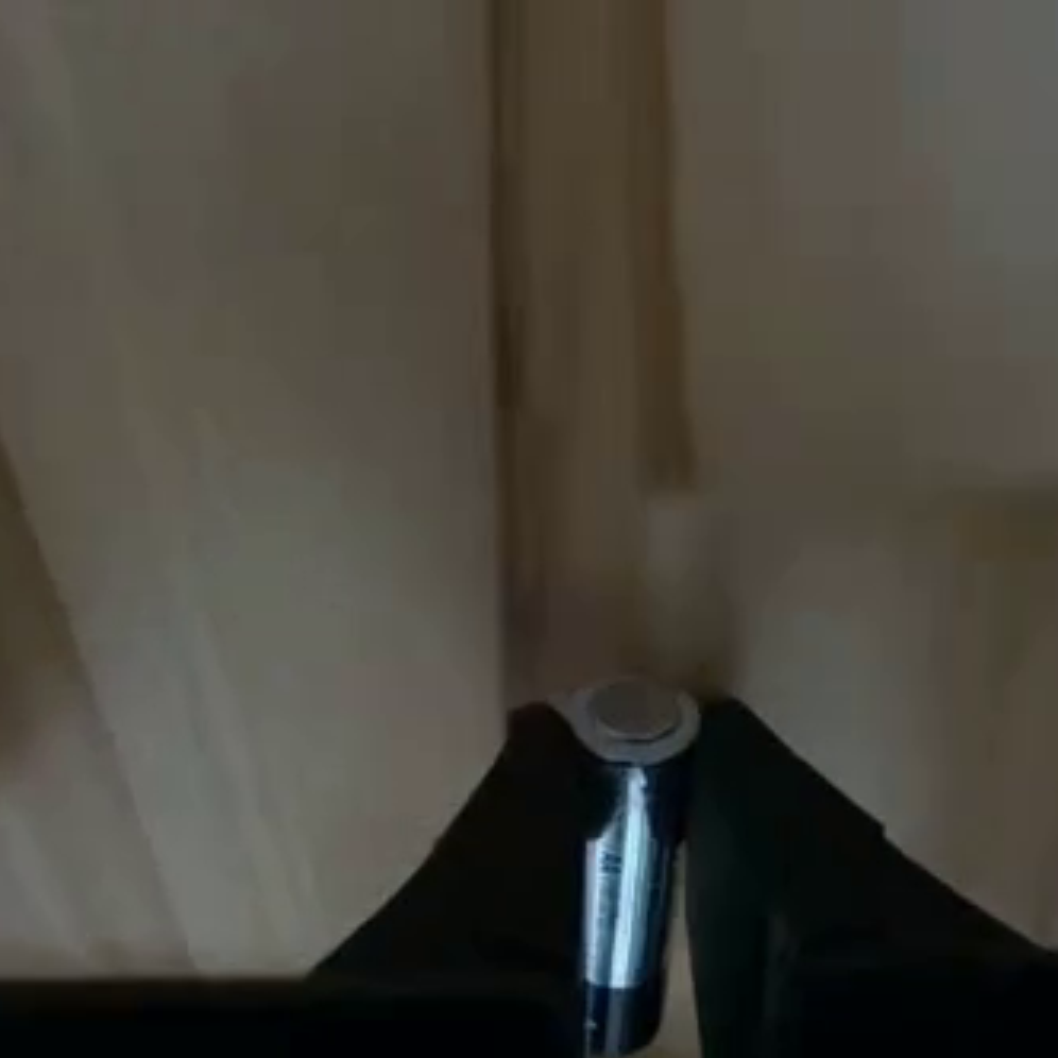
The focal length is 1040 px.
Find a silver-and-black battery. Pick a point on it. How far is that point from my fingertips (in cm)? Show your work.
Where the fingertips would meet: pixel (596, 763), depth ≈ 11.0 cm
Silver-and-black battery: pixel (632, 715), depth ≈ 10.1 cm
Forward = object depth - fingertip depth = 10.1 - 11.0 = -0.9 cm
Right of the fingertips ≈ 0.3 cm
Down from the fingertips ≈ -0.6 cm
Total distance = √(forward² + right² + down²) = √((-0.9)² + 0.3² + (-0.6)²) = 1.1 cm
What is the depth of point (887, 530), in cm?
9.5
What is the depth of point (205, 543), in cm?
10.9
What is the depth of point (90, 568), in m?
0.11
